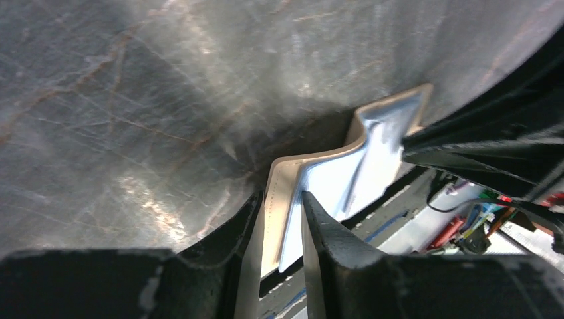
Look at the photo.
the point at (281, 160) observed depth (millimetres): 146
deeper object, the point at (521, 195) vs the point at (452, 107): point at (452, 107)
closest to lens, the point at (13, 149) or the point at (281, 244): point at (13, 149)
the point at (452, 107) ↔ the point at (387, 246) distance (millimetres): 252
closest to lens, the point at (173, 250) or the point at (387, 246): point at (173, 250)
